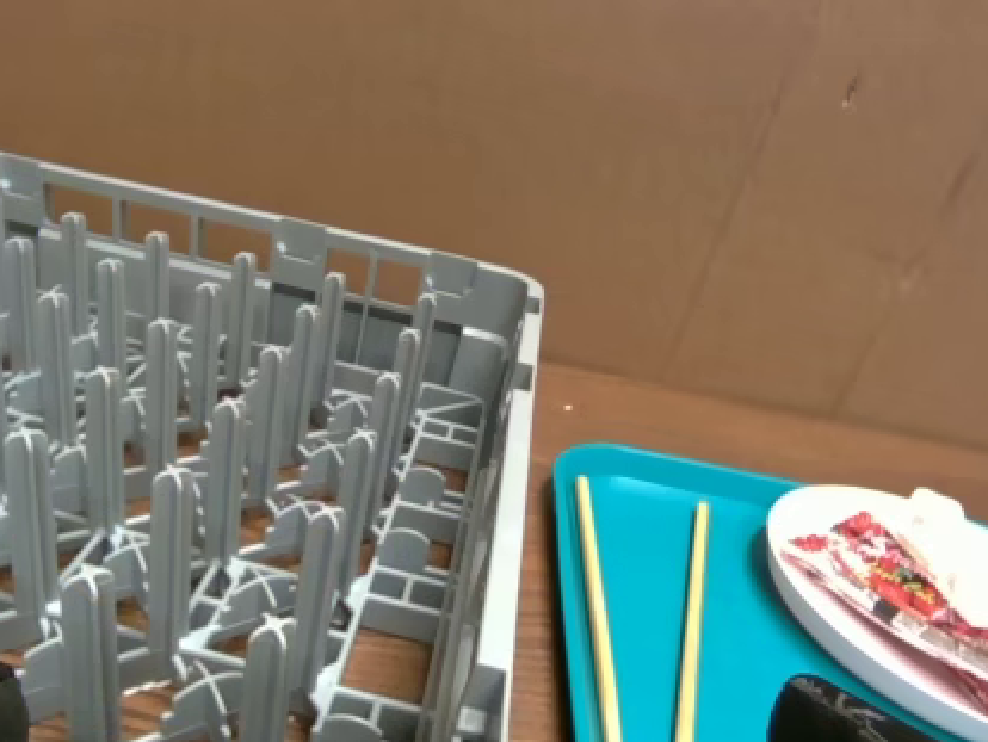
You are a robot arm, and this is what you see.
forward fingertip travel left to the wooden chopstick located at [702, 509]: 12 inches
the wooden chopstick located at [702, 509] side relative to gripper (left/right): right
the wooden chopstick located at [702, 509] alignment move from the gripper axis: 7 inches right and 7 inches down
